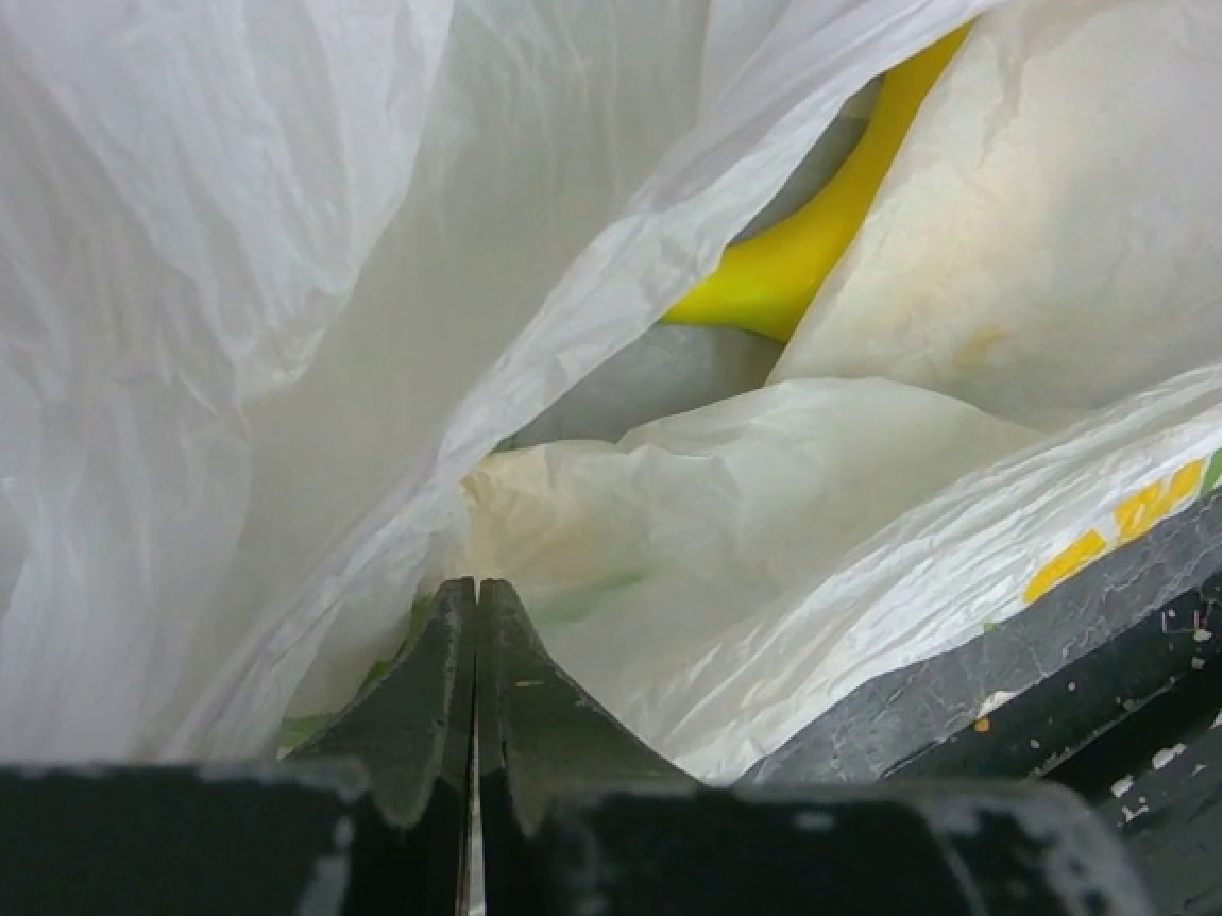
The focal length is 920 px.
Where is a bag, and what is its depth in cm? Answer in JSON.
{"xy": [1093, 315], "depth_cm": 18.4}
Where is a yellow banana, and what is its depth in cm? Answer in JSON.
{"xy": [755, 296], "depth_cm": 18.1}
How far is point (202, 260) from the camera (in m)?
0.160
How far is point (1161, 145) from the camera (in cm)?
17.7
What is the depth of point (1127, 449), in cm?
15.0
